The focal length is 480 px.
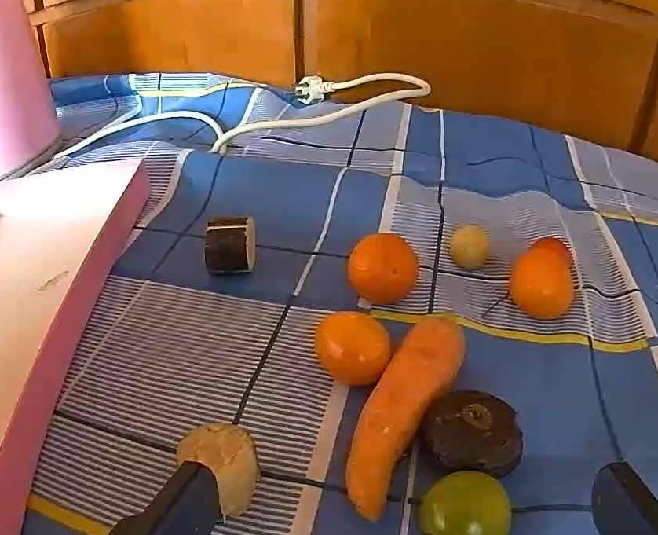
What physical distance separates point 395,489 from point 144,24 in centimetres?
57.0

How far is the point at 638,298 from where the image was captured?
25.7 centimetres

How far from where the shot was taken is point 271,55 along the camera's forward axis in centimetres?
50.9

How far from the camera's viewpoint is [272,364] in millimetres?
232

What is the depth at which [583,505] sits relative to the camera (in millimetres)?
159

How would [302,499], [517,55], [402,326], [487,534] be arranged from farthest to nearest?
1. [517,55]
2. [402,326]
3. [302,499]
4. [487,534]

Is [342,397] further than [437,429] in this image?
Yes

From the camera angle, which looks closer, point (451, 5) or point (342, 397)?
point (342, 397)

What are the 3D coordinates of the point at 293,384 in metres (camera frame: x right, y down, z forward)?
(-0.017, 0.055, 0.223)

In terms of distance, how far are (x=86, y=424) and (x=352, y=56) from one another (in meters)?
0.44

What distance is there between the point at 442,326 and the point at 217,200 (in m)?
0.21

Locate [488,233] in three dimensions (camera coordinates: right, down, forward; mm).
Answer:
(109, -25, 322)

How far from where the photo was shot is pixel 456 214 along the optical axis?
337 mm

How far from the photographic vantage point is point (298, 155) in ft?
1.35

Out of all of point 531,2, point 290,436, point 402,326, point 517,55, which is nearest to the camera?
point 290,436

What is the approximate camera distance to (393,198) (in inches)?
13.38

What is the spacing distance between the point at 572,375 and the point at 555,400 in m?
0.02

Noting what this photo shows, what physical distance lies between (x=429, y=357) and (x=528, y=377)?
61mm

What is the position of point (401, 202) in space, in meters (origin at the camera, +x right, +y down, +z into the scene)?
(0.050, -0.046, 0.338)

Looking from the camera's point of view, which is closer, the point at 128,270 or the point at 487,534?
the point at 487,534

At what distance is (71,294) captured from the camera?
230 millimetres

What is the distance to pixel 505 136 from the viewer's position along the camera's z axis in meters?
0.44

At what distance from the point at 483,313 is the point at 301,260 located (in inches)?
4.52
